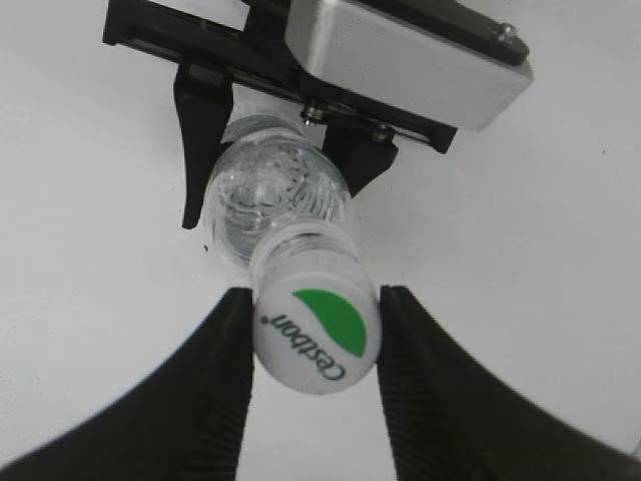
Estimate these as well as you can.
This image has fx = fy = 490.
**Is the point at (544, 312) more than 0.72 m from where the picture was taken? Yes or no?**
No.

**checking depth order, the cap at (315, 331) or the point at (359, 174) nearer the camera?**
I'd say the cap at (315, 331).

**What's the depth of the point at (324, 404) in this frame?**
It's about 34.4 cm away.

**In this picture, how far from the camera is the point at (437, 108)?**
14.8 cm.

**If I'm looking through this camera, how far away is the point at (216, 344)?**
Roughly 9.1 cm from the viewpoint.

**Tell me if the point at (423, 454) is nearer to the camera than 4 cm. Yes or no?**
No.

